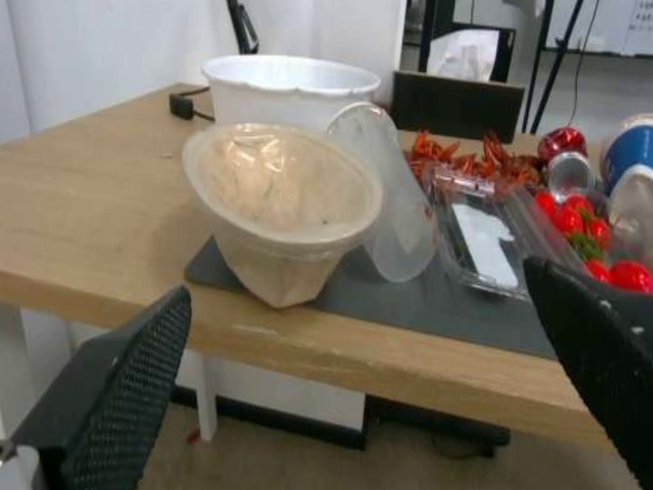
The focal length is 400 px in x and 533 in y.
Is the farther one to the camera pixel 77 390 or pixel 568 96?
pixel 568 96

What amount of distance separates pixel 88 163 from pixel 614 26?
8.667 feet

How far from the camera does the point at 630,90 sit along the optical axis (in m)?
2.497

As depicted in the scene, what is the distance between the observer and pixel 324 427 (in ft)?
3.622

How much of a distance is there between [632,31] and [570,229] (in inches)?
97.81

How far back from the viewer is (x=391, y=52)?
0.757 metres

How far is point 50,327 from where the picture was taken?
1.063 metres

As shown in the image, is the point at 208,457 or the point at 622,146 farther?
the point at 208,457

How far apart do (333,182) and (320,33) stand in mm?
514

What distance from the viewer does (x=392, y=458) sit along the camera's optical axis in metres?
1.099

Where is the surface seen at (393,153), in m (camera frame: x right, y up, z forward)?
(0.058, 0.059, 0.351)

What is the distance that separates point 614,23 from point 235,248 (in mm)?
2664

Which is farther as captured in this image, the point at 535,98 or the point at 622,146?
the point at 535,98

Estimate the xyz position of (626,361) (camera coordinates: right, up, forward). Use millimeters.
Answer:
(58, -17, 78)

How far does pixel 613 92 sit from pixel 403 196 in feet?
9.470

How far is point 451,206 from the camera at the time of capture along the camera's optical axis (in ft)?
1.319

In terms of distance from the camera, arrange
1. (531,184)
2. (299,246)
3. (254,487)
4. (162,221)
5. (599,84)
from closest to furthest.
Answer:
1. (299,246)
2. (162,221)
3. (531,184)
4. (254,487)
5. (599,84)

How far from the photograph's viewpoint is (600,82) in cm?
251.4

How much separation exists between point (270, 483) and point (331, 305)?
844 millimetres

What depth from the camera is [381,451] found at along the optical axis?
1.110m

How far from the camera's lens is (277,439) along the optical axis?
1.112m

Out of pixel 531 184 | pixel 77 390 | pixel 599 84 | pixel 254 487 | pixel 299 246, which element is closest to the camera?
pixel 77 390

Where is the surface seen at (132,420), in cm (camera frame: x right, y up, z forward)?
(-4.1, -2.8, 8.4)
